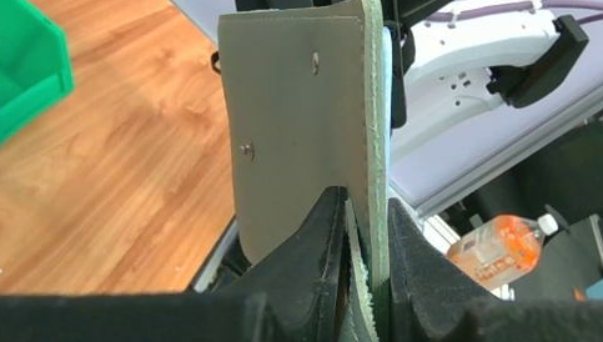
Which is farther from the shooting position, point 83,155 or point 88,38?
point 88,38

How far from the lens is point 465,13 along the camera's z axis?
419mm

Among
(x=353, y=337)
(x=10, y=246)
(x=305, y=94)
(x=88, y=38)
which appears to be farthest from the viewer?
(x=88, y=38)

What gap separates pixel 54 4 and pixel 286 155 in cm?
61.6

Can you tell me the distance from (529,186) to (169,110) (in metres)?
2.372

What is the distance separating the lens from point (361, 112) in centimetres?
11.9

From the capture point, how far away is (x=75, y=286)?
0.509 metres

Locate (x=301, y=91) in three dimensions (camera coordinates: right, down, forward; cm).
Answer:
(0.0, -2.2, 14.9)

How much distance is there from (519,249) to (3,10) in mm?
780

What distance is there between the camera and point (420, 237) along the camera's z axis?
10.3 cm

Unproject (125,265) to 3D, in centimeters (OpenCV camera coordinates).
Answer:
(-16.7, 8.9, 55.1)

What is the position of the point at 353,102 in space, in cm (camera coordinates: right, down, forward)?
(1.2, -1.6, 12.2)

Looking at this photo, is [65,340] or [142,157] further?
[142,157]

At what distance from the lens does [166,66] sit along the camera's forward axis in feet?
2.446

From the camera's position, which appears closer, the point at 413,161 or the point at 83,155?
the point at 83,155

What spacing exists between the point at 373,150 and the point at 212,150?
0.617 m

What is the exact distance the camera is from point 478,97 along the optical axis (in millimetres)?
541

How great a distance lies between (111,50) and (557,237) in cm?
426.0

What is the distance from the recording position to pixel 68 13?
26.67 inches

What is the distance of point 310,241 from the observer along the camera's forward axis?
4.03 inches

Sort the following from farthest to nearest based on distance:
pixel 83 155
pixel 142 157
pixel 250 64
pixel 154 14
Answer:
pixel 154 14 → pixel 142 157 → pixel 83 155 → pixel 250 64

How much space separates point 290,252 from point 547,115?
0.850 meters

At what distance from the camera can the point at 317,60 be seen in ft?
0.452
